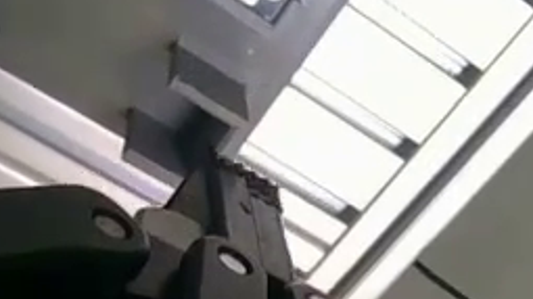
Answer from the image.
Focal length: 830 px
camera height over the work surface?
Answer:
0.321 m
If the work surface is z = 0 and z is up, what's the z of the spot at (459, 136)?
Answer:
0.000 m
